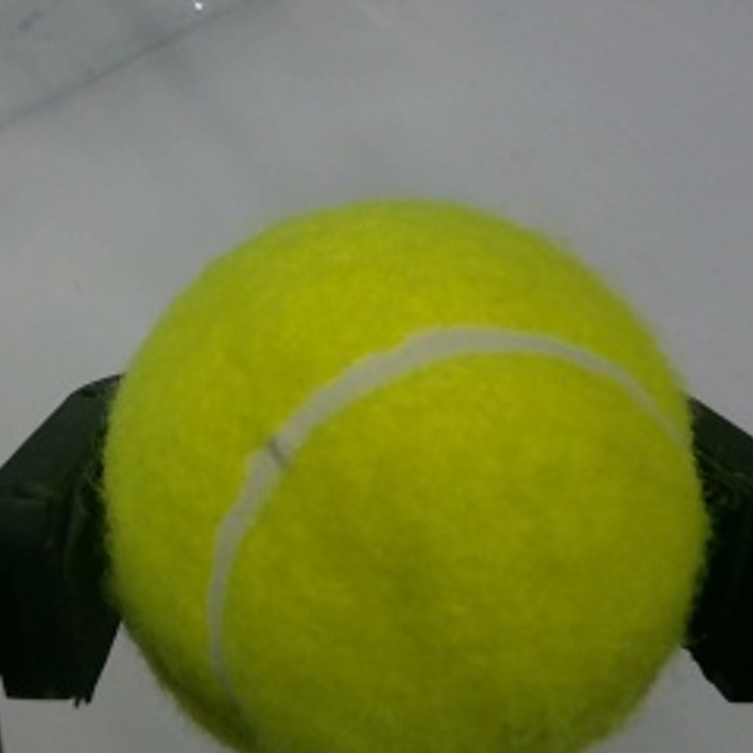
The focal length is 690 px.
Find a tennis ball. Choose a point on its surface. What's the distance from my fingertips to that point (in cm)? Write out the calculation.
Where the fingertips would meet: pixel (371, 417), depth ≈ 11.2 cm
Tennis ball: pixel (408, 521), depth ≈ 5.5 cm
Ahead = object depth - fingertip depth = 5.5 - 11.2 = -5.7 cm
Right of the fingertips ≈ -0.2 cm
Down from the fingertips ≈ 0.5 cm
Total distance = √(ahead² + right² + down²) = √((-5.7)² + (-0.2)² + 0.5²) = 5.7 cm
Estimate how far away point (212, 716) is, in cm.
6.4
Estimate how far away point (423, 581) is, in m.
0.06
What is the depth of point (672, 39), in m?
0.26
